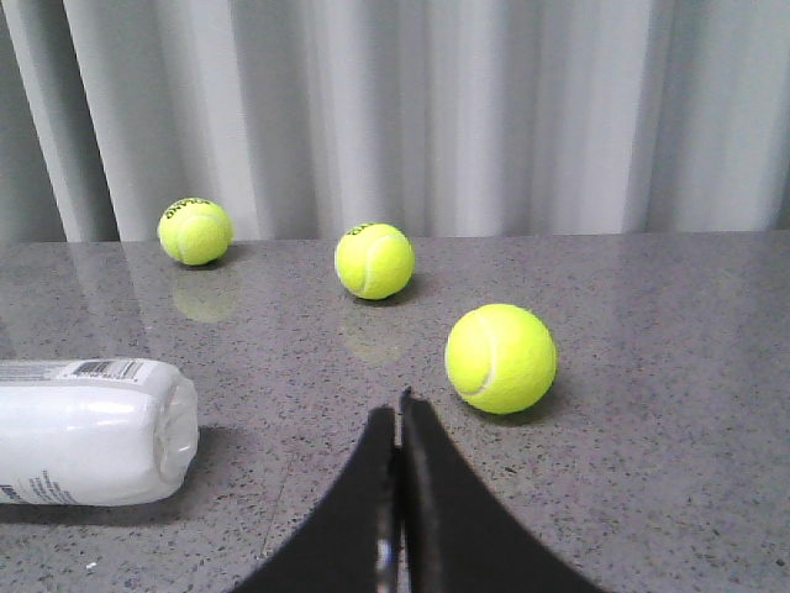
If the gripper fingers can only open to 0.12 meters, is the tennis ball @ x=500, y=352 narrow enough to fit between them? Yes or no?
yes

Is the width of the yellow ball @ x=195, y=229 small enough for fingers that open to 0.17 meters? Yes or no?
yes

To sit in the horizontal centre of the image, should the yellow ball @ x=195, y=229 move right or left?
right

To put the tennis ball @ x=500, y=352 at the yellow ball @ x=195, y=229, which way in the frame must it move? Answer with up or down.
up

